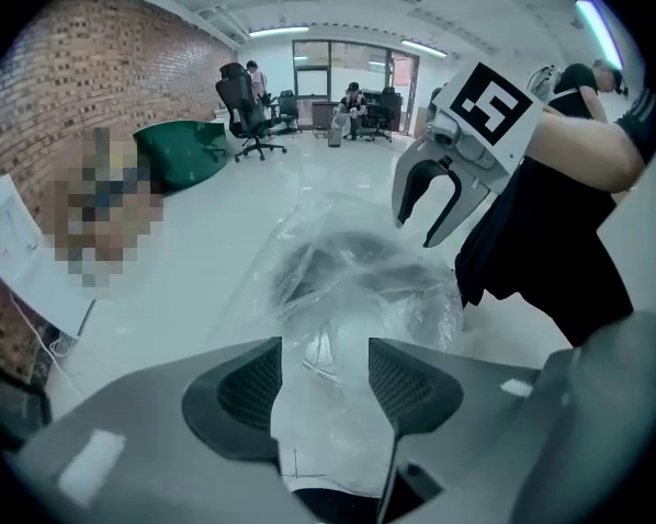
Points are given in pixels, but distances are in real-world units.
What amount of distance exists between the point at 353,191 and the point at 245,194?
0.779m

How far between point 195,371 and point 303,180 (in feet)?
4.503

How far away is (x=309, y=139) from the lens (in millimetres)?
2612

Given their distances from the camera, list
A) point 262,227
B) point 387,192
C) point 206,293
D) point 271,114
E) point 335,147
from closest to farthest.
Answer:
point 206,293, point 262,227, point 387,192, point 271,114, point 335,147

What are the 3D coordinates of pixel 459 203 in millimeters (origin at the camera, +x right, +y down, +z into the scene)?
(135, -60, 141)

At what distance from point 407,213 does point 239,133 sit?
2.223 m

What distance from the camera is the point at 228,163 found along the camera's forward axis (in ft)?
5.667

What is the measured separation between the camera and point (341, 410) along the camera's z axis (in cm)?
32.5

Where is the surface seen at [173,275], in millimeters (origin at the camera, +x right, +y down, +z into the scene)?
(-687, 62, 574)

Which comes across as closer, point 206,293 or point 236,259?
point 206,293

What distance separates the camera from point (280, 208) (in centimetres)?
92.2

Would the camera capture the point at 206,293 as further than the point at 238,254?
No

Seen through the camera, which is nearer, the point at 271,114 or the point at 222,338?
the point at 222,338

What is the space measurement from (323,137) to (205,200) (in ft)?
8.925

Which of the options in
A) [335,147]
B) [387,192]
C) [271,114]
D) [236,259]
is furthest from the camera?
[335,147]

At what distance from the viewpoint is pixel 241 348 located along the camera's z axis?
0.226ft

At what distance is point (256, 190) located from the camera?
111.0cm

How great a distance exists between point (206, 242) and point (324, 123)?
3.556 metres

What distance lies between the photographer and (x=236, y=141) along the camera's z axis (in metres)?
1.767

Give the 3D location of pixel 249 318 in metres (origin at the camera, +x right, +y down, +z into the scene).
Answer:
(-0.249, 0.181, 0.480)

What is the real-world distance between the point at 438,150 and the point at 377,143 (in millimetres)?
3343

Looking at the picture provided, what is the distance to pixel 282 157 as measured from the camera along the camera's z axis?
1.752m

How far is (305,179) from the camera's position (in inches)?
48.81
